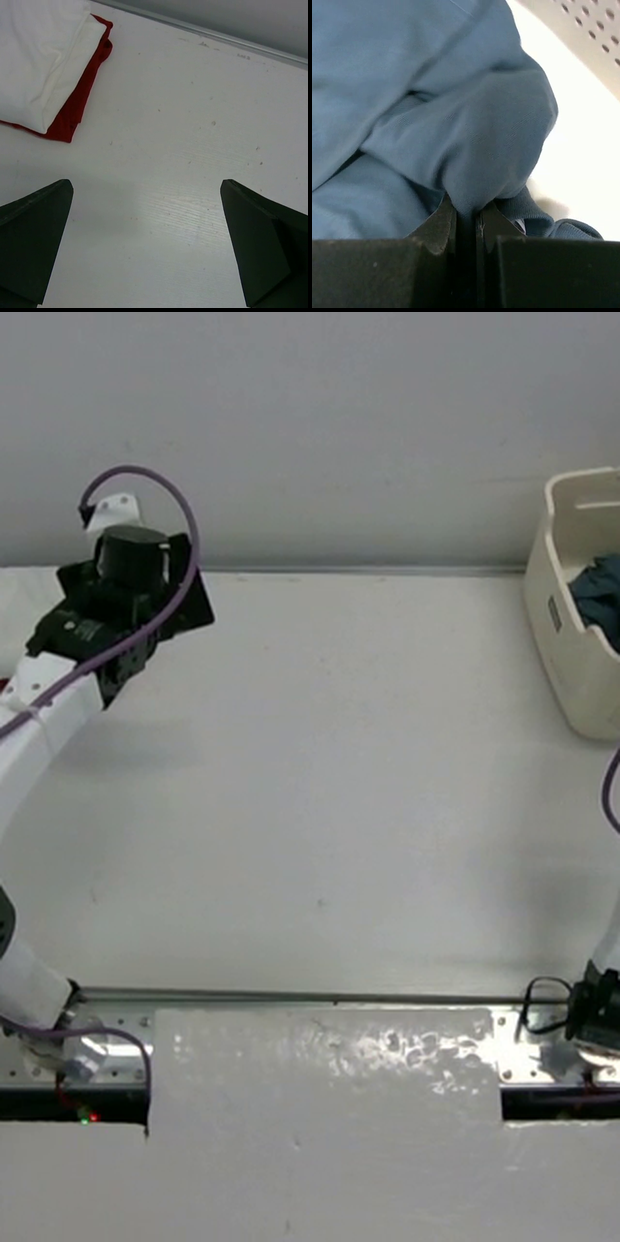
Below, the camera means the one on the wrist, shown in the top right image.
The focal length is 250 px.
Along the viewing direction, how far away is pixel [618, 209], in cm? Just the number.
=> 17.9
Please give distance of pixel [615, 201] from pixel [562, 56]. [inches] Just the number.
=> 4.3
